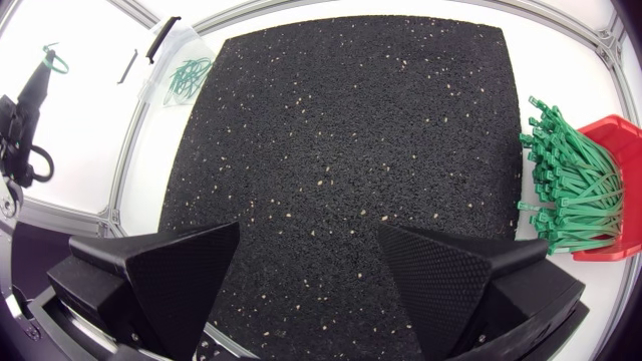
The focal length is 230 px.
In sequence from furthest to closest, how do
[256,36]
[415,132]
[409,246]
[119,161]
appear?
[119,161] > [256,36] > [415,132] > [409,246]

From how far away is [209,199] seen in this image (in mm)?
361

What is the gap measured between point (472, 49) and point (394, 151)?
0.210 meters

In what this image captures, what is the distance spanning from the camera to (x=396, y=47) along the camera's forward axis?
0.289 metres

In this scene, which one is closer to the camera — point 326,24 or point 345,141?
point 345,141

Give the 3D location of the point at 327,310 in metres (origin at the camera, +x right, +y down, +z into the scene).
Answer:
(0.019, 0.173, 0.241)

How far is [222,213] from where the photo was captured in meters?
0.341

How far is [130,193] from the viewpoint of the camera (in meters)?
0.541

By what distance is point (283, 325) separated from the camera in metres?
0.255

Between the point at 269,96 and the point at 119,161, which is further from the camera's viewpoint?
the point at 119,161

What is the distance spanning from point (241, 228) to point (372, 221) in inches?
7.44

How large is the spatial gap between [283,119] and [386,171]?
17.0 cm

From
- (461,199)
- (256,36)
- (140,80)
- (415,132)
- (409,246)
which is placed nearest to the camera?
(409,246)

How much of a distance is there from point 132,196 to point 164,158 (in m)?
0.208

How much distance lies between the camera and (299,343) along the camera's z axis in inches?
9.43

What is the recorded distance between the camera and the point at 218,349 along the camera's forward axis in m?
0.250

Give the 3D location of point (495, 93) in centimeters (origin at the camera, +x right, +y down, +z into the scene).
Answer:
(24.1, -9.9, 21.6)

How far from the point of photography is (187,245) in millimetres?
62

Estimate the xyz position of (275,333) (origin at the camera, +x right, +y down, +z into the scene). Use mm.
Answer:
(-51, 230, 256)

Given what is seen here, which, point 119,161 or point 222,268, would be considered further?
point 119,161

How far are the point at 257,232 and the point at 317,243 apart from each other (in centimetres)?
9.1

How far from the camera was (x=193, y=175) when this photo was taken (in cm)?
39.3

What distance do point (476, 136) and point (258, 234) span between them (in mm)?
313
